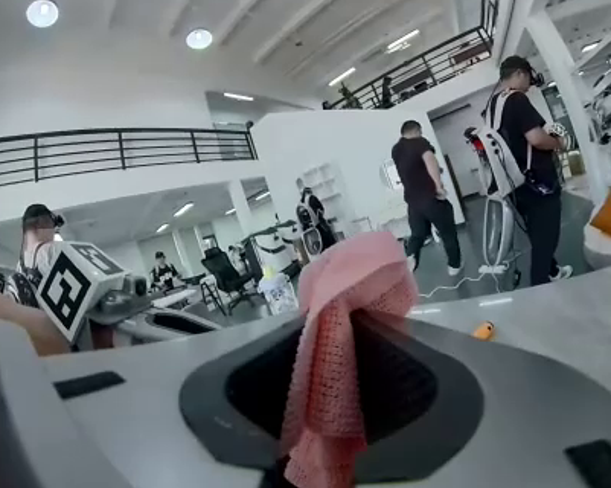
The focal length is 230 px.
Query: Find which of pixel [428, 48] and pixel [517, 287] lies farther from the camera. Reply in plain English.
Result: Pixel [428, 48] is further away.
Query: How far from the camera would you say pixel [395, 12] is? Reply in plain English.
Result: Close to 4.18 m.
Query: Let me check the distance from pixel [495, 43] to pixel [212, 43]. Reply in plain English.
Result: Around 6.55 m.
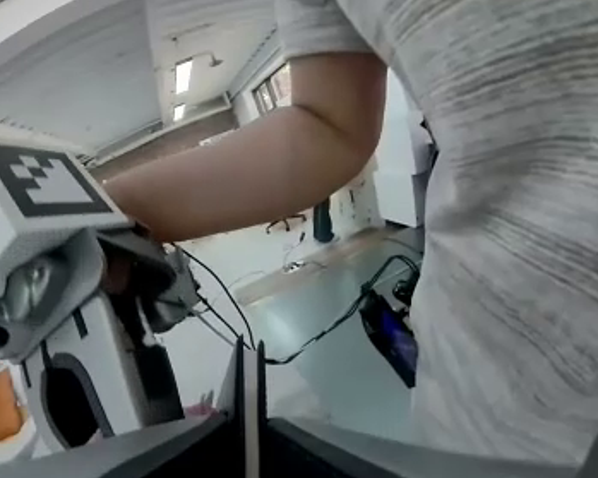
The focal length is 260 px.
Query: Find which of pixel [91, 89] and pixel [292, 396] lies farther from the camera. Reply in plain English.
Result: Pixel [91, 89] is further away.
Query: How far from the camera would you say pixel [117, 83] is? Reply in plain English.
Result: Close to 2.85 m.
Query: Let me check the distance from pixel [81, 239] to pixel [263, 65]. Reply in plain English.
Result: Around 5.60 m.
